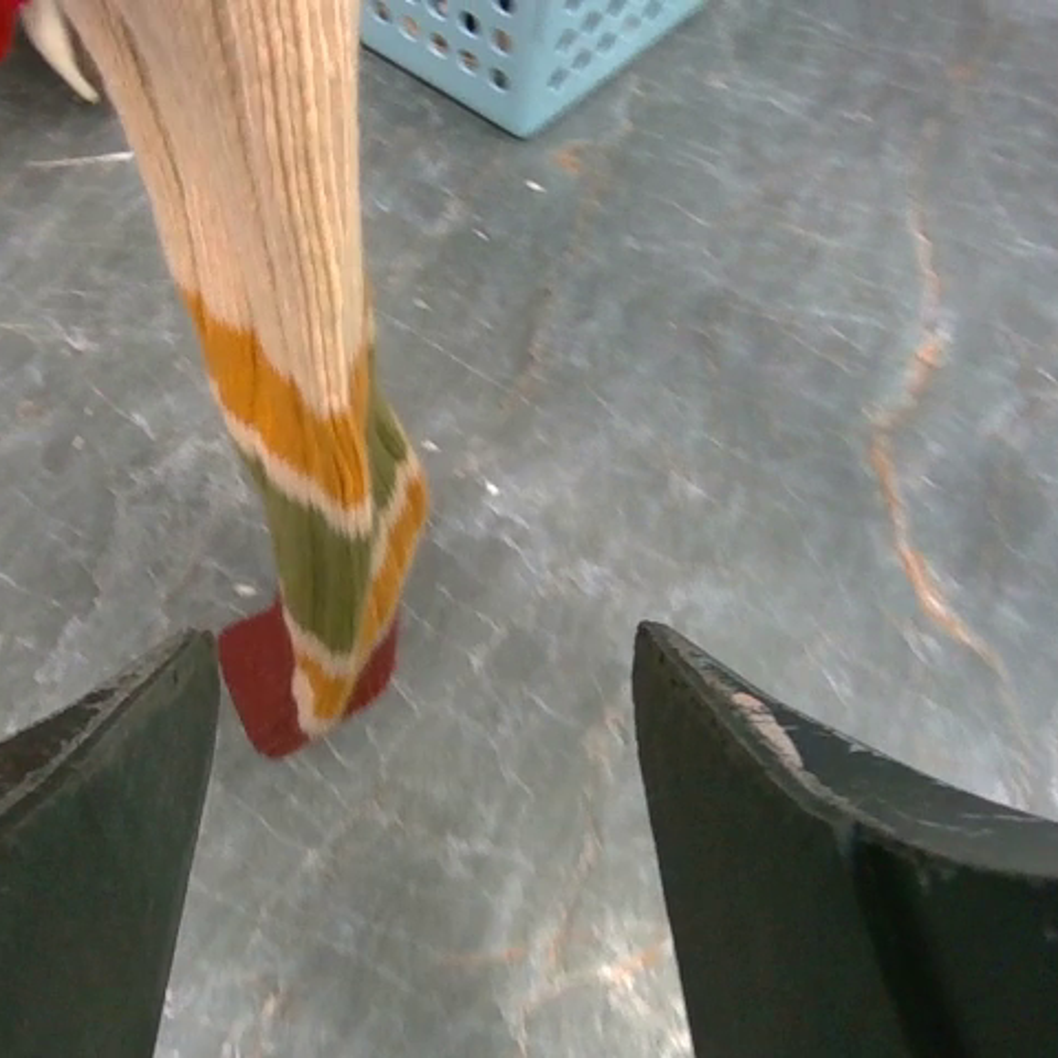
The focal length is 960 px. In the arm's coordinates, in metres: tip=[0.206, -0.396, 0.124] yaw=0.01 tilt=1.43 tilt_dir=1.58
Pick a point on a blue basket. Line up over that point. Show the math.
Blue basket: pixel (514, 56)
Where the gripper would land: (418, 831)
Offset right in the image ≈ 0.033 m
Offset up in the image ≈ 0.257 m
Image right, in the arm's axes = (cos(yaw), sin(yaw)) = (cos(0.01), sin(0.01)) = (1.000, 0.010)
Image up, in the arm's axes = (-sin(yaw), cos(yaw)) = (-0.010, 1.000)
Move = offset right × image right + offset up × image up = 0.033 × (1.000, 0.010) + 0.257 × (-0.010, 1.000) = (0.030, 0.257) m
New position = tip + move = (0.206, -0.396) + (0.030, 0.257) = (0.236, -0.139) m
Length of the move = √(0.030² + 0.257²) = 0.259 m
Lined up already (within 0.02 m)? 0.259 ≥ 0.02, so no
